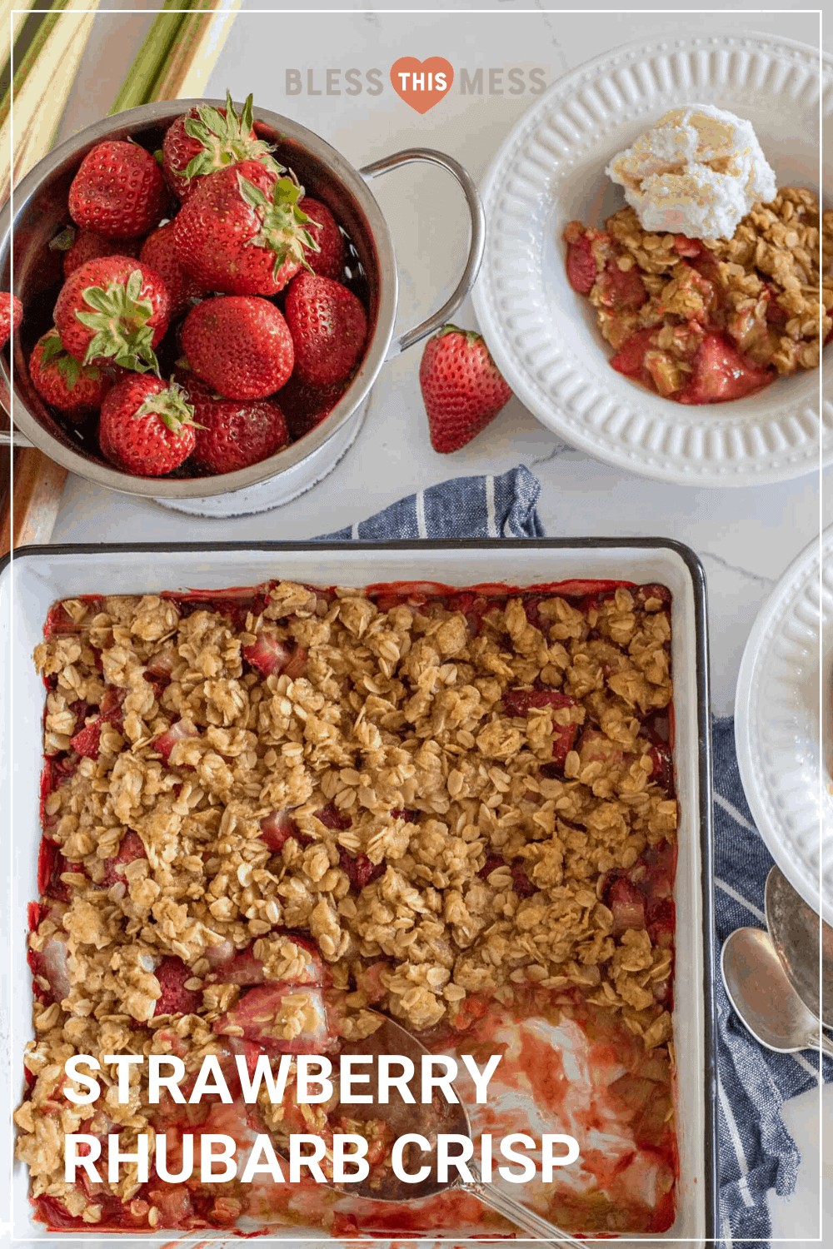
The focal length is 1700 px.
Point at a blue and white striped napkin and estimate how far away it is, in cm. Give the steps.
Location: (460, 512)
Endpoints: (322, 534), (537, 500)
Size in the image = √((537 - 322)² + (534 - 500)²) = 218 px
True size ≈ 7.5 cm
Depth = focal length · true size / size in the image = 1700 · 7.5 / 218 = 58.5 cm
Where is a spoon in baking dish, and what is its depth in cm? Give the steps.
Location: (430, 1131)
Endpoints: (347, 1043), (580, 1246)
Size in the image = √((580 - 347)² + (1246 - 1043)²) = 309 px
True size ≈ 9.9 cm
Depth = focal length · true size / size in the image = 1700 · 9.9 / 309 = 54.5 cm
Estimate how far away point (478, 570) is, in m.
0.55
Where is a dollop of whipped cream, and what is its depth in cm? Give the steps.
Location: (695, 172)
Endpoints: (608, 176), (770, 166)
Size in the image = √((770 - 608)² + (176 - 166)²) = 162 px
True size ≈ 5.3 cm
Depth = focal length · true size / size in the image = 1700 · 5.3 / 162 = 55.6 cm
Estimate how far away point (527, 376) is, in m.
0.56
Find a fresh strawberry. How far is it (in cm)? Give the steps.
Location: (244, 231)
Endpoints: (175, 236), (306, 226)
Size in the image = √((306 - 175)² + (236 - 226)²) = 131 px
True size ≈ 3.9 cm
Depth = focal length · true size / size in the image = 1700 · 3.9 / 131 = 50.6 cm
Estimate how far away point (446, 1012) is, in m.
0.55
